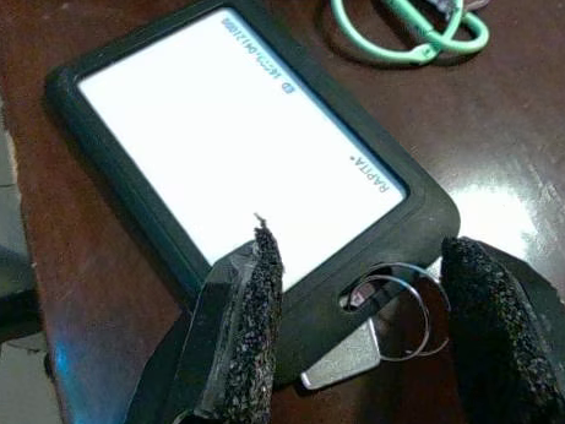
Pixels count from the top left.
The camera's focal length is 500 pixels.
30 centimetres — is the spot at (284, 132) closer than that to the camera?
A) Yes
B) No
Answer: A) Yes
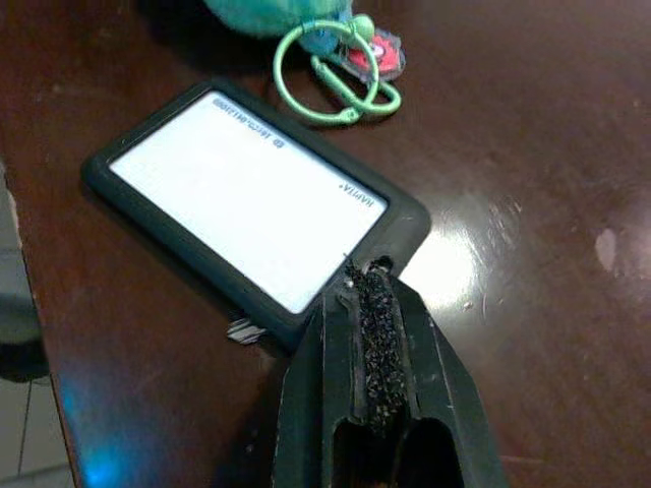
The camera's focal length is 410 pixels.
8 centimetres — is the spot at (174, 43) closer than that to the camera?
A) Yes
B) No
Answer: B) No
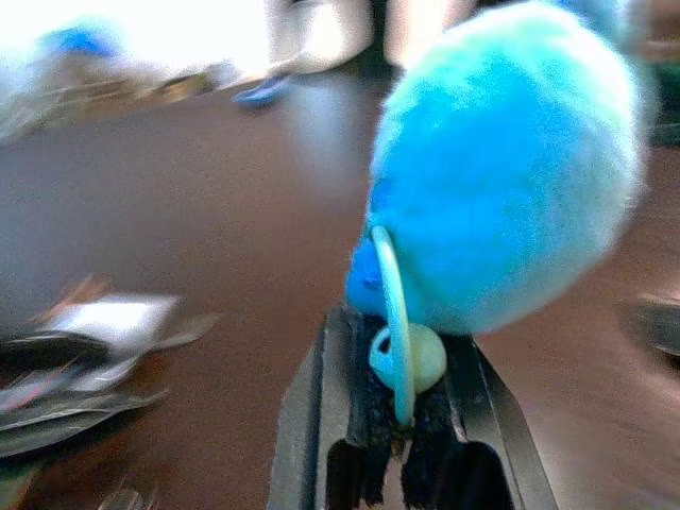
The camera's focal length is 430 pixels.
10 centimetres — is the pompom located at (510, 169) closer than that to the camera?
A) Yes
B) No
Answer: A) Yes
